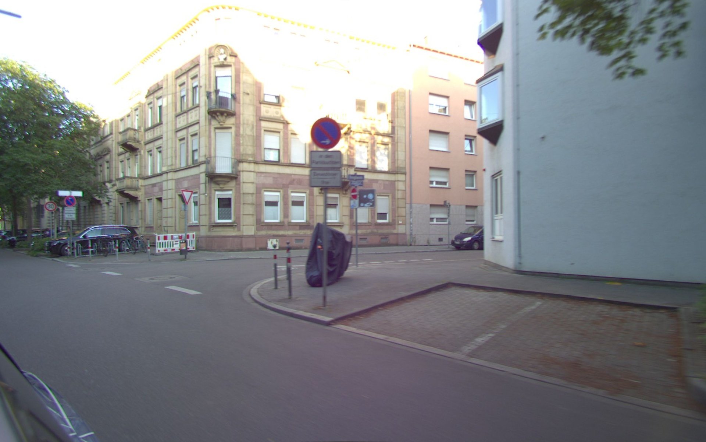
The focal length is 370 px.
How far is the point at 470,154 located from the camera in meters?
29.4

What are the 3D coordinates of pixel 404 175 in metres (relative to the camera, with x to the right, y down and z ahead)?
(4.05, -3.09, 26.20)

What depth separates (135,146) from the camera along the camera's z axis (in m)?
27.9

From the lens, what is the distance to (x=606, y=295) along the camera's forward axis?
710 cm

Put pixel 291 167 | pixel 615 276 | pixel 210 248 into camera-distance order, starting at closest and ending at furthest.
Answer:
pixel 615 276 → pixel 210 248 → pixel 291 167

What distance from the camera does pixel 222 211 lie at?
82.3 ft

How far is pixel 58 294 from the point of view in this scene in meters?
8.11

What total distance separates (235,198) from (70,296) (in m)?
13.6

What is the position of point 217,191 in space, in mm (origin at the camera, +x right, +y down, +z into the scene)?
(-7579, -1581, 21312)

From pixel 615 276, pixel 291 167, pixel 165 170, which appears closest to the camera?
pixel 615 276

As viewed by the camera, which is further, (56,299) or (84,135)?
(84,135)

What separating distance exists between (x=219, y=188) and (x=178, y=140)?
232 inches

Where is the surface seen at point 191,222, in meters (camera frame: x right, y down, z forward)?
(-9.83, 0.17, 23.06)

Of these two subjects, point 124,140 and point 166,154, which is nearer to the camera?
point 166,154

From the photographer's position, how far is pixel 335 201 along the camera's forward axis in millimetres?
23932

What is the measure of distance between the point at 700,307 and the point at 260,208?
19.3m

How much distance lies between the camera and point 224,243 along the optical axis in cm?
2088

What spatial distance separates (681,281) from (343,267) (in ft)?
24.4

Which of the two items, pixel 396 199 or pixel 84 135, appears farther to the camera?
pixel 84 135

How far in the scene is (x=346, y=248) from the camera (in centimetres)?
992

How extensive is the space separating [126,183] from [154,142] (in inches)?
148

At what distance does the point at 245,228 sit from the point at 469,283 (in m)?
15.4

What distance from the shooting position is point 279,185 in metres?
22.3
